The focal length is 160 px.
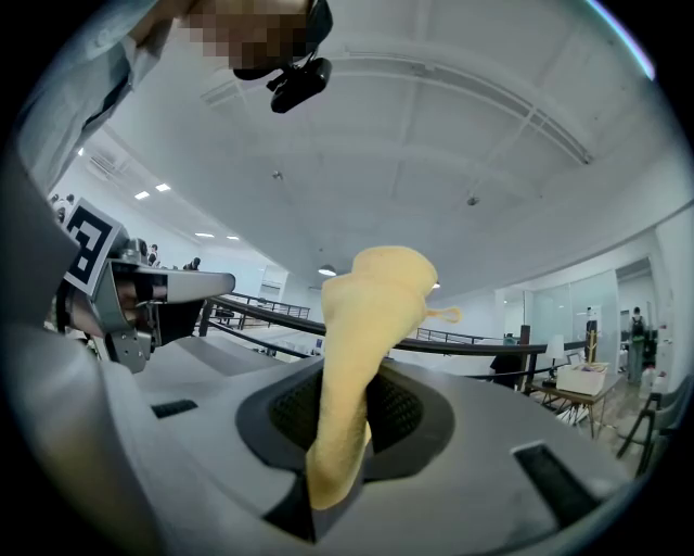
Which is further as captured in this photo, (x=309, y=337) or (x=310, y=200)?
(x=309, y=337)

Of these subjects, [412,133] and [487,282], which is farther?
[487,282]

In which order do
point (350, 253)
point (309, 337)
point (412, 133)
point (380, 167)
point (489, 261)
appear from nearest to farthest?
point (412, 133), point (380, 167), point (489, 261), point (350, 253), point (309, 337)

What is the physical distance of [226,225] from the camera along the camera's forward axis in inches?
107.11

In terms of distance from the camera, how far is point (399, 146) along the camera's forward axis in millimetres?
2015

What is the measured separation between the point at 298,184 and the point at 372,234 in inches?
92.01

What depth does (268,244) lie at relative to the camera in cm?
405.0

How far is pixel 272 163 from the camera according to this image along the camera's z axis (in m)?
2.61

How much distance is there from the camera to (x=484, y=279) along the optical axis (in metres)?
3.31

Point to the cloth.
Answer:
(370, 316)

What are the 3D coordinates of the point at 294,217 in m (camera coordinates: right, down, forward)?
(-1.526, -1.611, 4.296)

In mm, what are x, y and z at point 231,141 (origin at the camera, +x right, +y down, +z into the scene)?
(-1971, -2242, 1924)

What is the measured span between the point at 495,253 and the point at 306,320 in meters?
4.10

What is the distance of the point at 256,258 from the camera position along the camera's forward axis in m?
6.02

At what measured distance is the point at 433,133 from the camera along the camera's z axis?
1.68 m

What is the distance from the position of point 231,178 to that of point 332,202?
2149mm

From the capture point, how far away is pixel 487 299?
140.89 inches

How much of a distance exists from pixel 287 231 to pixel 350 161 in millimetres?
2761
